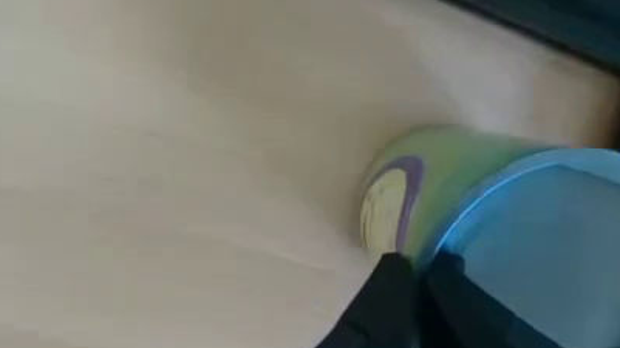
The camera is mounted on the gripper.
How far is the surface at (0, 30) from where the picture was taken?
14.5 cm
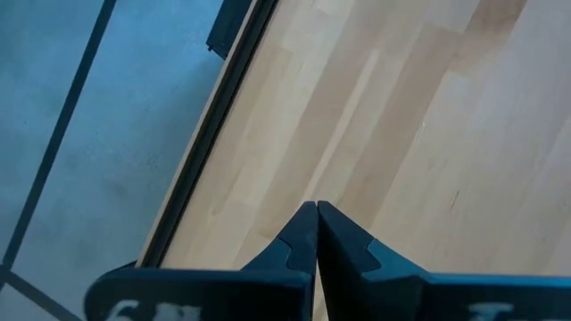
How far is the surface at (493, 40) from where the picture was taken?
34.3 cm
